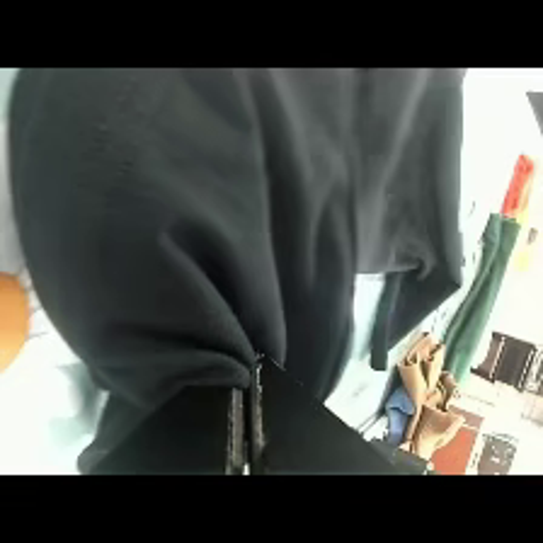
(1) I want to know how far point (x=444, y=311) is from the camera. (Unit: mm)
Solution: 874 millimeters
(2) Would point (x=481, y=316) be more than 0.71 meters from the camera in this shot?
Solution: yes
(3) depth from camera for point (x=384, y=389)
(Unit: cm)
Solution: 70.3 centimeters
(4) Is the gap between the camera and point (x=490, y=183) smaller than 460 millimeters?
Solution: no
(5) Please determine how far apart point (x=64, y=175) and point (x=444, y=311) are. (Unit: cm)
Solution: 79.1 centimeters
